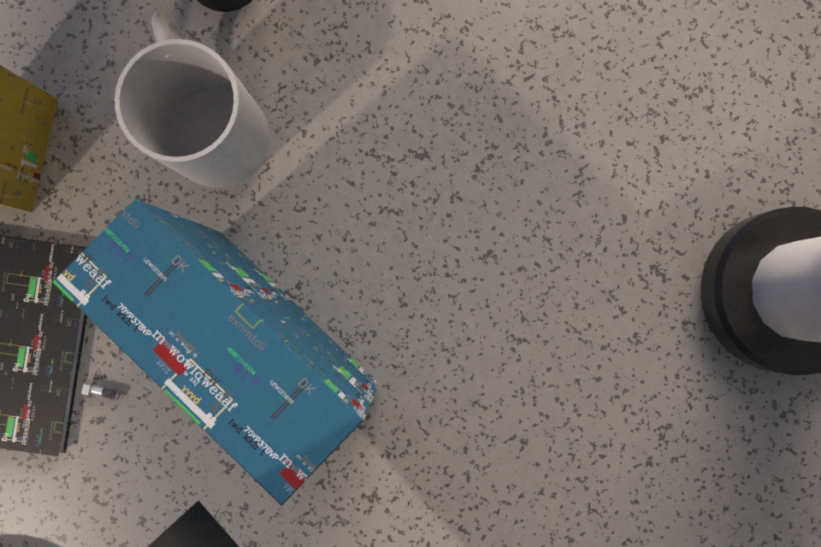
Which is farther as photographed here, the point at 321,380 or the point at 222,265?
the point at 222,265

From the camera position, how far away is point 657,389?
2.007 feet

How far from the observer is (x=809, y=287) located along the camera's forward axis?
1.630 ft

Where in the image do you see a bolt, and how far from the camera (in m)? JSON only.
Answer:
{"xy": [98, 391], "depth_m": 0.601}

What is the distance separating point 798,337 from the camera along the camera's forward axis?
552mm

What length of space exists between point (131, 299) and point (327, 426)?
12.0cm

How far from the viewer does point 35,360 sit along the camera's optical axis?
0.598m

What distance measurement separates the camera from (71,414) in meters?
0.610

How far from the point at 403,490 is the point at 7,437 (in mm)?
293

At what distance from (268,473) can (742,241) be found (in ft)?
1.223

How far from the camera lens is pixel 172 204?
61.7 centimetres

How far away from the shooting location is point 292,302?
0.604 m

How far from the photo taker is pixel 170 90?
22.83 inches

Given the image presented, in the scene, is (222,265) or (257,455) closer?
(257,455)

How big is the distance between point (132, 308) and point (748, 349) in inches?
16.40

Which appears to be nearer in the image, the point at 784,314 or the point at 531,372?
the point at 784,314

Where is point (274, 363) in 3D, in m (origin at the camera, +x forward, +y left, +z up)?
(0.417, 0.070, -0.046)

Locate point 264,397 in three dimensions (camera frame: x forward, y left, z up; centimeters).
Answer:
(41.6, 7.5, -6.4)
